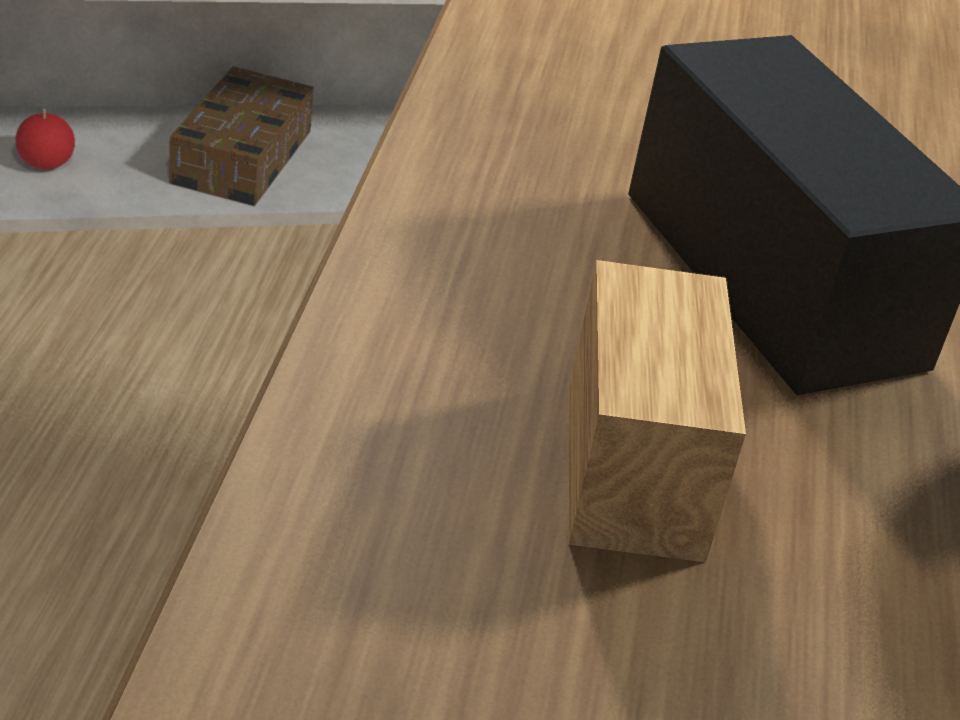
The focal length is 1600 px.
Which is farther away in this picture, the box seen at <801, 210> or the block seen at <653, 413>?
The box
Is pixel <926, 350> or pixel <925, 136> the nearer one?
Pixel <926, 350>
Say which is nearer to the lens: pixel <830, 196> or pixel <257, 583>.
Pixel <257, 583>
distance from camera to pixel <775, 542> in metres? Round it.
Around 0.33 m
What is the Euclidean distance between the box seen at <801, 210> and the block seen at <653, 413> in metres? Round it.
Around 0.08 m
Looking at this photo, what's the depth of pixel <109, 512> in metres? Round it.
Around 1.32 m
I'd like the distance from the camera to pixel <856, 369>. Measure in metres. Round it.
Around 0.37 m
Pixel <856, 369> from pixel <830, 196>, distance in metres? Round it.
Around 0.04 m
